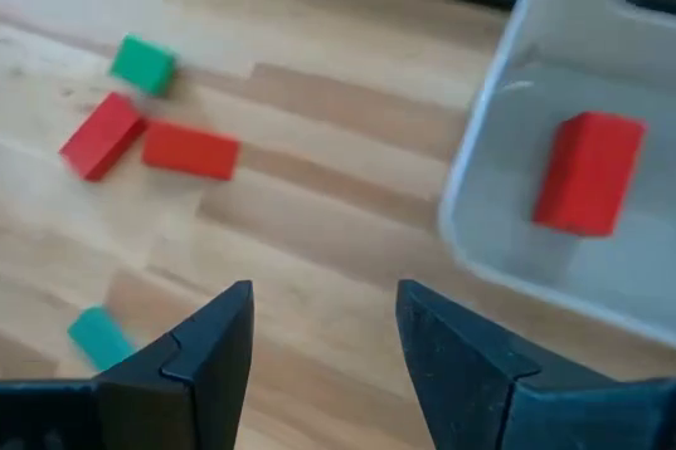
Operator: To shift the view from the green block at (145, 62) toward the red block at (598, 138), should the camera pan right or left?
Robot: Right.
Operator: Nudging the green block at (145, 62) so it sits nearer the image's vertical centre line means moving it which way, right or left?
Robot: Right.
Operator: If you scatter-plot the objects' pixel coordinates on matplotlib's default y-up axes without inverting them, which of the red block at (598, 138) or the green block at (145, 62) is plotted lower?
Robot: The green block.
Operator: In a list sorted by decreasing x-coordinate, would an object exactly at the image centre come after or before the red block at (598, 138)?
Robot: After.
